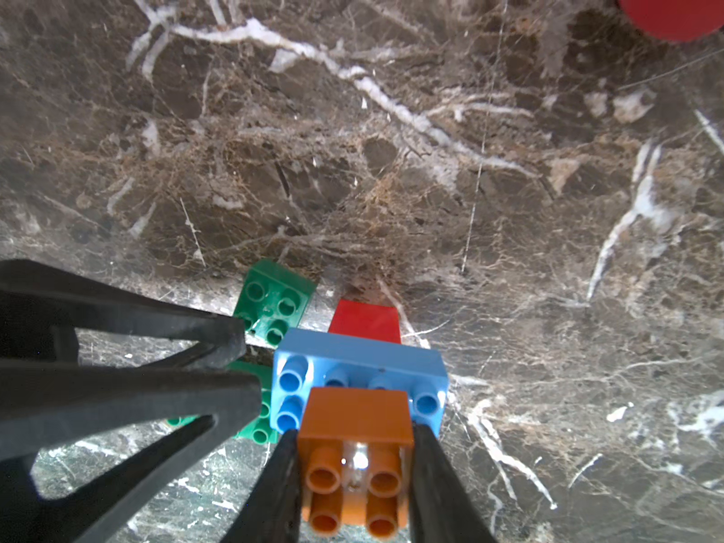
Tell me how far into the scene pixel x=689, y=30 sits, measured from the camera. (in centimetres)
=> approximately 11 centimetres
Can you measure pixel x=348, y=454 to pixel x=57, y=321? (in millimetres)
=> approximately 103 millimetres
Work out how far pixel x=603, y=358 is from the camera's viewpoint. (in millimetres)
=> approximately 165 millimetres
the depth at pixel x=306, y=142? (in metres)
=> approximately 0.15 metres
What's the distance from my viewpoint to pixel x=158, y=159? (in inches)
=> approximately 6 inches
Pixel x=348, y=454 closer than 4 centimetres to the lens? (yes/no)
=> no
